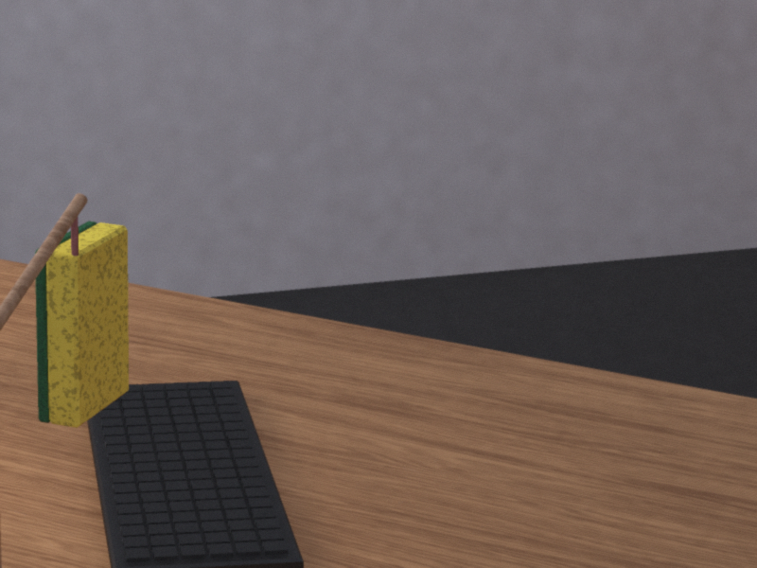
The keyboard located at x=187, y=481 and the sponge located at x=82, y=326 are 0.48 metres apart.
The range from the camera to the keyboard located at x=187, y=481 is 1.61 metres.
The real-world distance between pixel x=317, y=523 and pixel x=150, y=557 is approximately 0.15 metres.
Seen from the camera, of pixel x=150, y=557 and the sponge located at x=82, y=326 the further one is pixel x=150, y=557.
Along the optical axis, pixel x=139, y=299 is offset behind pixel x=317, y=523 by 0.48 metres.
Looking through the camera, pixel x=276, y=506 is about 1.57 metres away.
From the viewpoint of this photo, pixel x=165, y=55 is 4.71 metres away.
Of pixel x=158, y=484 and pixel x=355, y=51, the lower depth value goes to pixel x=158, y=484.
